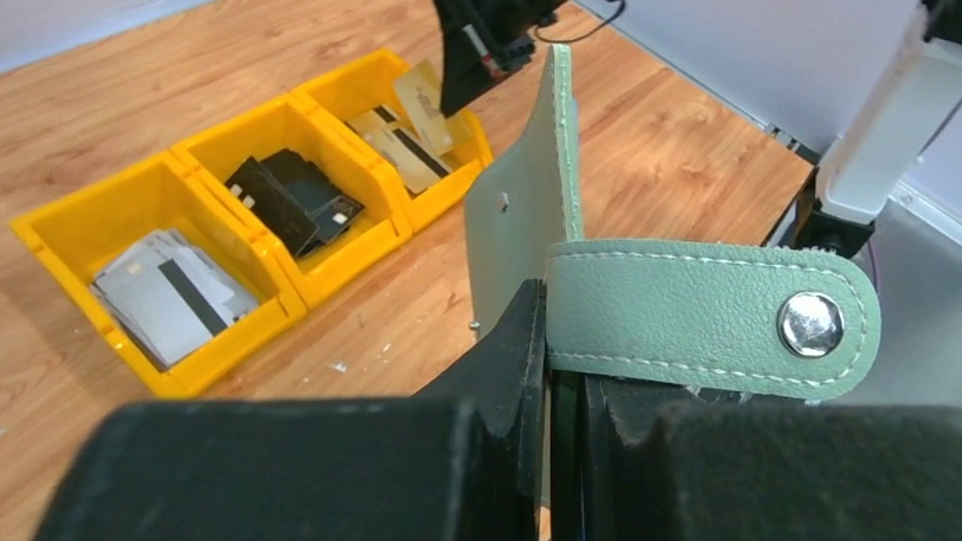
how long the yellow tray near [76, 230] is? In m, please. Tell me briefly.

Roughly 0.182 metres.

What's the camera's distance to the yellow tray near [76, 230]? In m, please. Tell me briefly.

Close to 0.473 metres.

